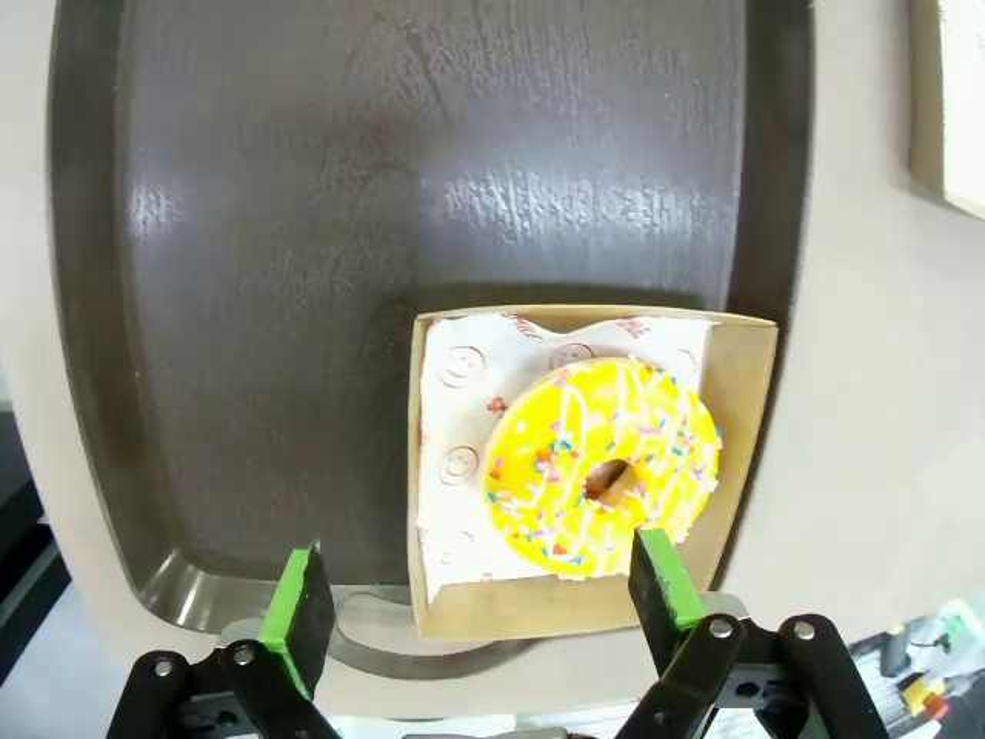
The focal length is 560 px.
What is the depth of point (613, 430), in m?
0.19
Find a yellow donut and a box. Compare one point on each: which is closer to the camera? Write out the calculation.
Yellow donut: at (596, 411), depth ~ 19.1 cm
Box: at (534, 607), depth ~ 23.5 cm
Compare the depths: 19.1 < 23.5
Closer: yellow donut
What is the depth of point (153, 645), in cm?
26.4
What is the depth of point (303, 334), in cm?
20.7
